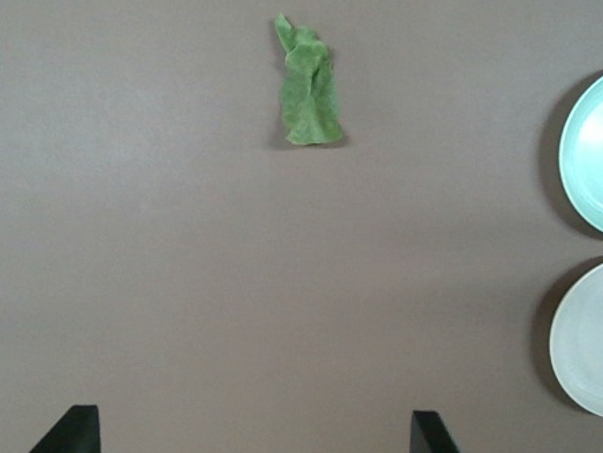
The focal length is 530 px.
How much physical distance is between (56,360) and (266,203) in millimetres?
321

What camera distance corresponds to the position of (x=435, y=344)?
0.633 metres

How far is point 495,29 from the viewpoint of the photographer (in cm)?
59.6

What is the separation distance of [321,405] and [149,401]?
211 millimetres

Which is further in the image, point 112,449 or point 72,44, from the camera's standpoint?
point 112,449

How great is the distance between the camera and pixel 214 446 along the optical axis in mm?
645

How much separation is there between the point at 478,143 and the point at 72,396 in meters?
0.571

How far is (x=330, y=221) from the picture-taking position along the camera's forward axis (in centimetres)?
61.7

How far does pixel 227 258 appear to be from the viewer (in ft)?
2.037

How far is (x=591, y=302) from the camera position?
621mm

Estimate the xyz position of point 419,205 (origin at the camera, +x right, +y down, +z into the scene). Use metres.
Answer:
(0.136, -0.024, 0.616)

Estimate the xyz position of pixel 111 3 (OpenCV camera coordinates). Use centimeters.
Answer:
(-21.4, -25.0, 59.0)

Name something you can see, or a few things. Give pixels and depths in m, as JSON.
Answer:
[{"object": "lettuce", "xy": [307, 101], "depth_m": 0.574}]

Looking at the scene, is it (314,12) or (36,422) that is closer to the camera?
(314,12)

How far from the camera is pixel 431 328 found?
63.1 centimetres

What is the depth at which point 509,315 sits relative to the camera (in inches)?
24.81

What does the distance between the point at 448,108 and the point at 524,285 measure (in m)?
0.227
